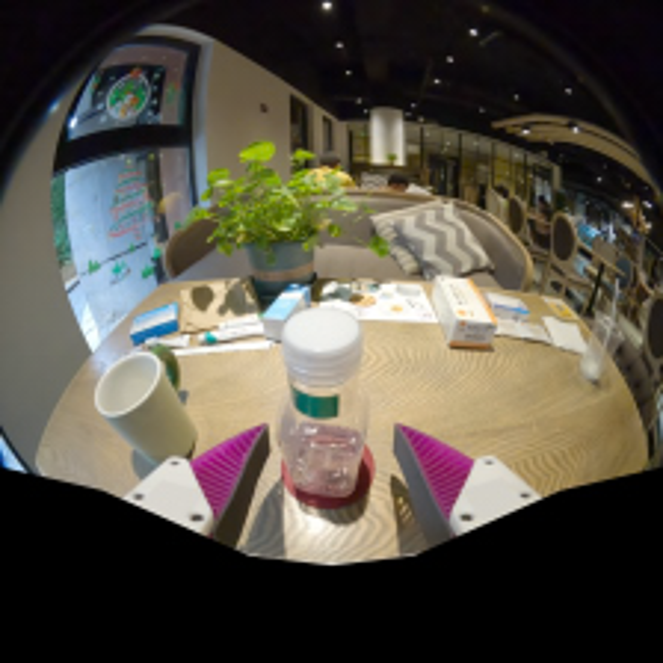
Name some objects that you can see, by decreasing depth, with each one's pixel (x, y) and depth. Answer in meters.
- chevron pillow: [368, 182], 3.238 m
- beige sofa: [347, 256], 1.260 m
- wooden chair: [190, 244], 1.162 m
- chevron pillow: [439, 241], 1.076 m
- brown paper bag: [208, 306], 0.431 m
- light blue box: [294, 297], 0.410 m
- green potted plant: [279, 223], 0.372 m
- white orange box: [460, 306], 0.367 m
- red round coaster: [368, 469], 0.217 m
- white cup: [137, 395], 0.211 m
- clear plastic bottle: [324, 415], 0.133 m

